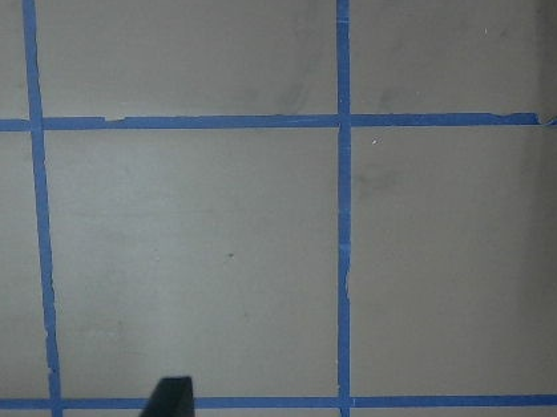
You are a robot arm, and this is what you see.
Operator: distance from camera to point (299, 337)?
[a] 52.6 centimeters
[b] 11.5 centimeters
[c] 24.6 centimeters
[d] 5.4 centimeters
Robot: a
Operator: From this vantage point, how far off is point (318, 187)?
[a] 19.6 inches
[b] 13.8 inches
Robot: a
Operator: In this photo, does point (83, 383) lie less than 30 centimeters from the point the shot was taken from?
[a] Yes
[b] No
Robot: b
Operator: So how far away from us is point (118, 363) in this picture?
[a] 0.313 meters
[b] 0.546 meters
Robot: b
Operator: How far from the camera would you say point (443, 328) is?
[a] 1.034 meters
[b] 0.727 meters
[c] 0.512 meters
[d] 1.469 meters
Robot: c
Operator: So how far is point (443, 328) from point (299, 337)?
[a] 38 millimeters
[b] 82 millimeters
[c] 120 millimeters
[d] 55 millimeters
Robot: c
